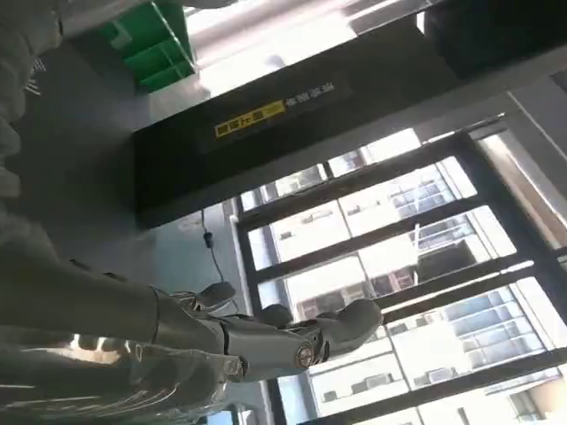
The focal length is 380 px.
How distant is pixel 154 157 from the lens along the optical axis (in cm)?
47.2

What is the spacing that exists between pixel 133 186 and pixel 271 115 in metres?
0.184

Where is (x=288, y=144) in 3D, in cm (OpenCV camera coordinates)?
(0.5, -7.5, 42.4)

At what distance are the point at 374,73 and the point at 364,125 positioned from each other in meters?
0.072

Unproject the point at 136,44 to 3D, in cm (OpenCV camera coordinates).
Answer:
(-21.7, -24.9, 56.5)

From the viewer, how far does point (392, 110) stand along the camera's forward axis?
1.327 feet

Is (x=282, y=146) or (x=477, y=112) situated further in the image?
(x=477, y=112)

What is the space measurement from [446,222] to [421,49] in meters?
2.087

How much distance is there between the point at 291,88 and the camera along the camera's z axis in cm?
46.2

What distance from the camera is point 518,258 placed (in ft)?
6.719

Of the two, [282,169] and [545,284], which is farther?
[545,284]

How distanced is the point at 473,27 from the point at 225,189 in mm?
330

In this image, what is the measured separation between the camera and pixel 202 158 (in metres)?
0.449

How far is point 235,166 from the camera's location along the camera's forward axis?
1.409 feet

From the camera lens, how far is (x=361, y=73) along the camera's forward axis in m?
0.440

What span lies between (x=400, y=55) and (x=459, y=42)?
6.2 centimetres

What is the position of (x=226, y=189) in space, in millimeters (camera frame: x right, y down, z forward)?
(-65, -26, 433)

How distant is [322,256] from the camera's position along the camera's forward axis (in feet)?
7.940

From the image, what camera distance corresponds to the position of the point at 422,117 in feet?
1.354

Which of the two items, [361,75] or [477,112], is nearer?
[361,75]

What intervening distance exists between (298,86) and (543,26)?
264 millimetres
